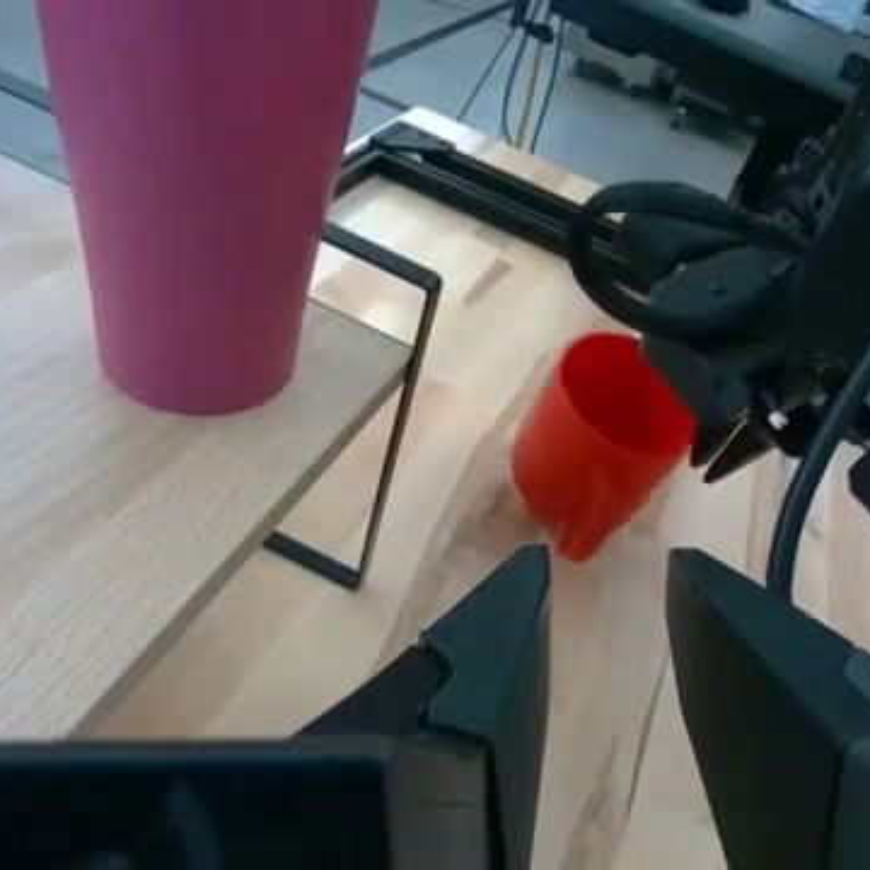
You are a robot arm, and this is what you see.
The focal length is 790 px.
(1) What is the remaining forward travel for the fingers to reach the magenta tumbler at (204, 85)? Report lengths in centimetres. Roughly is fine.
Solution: 8 centimetres forward.
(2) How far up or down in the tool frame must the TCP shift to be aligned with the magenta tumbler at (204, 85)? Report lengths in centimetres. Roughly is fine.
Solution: 7 centimetres up.
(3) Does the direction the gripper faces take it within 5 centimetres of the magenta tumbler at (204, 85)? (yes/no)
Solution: No
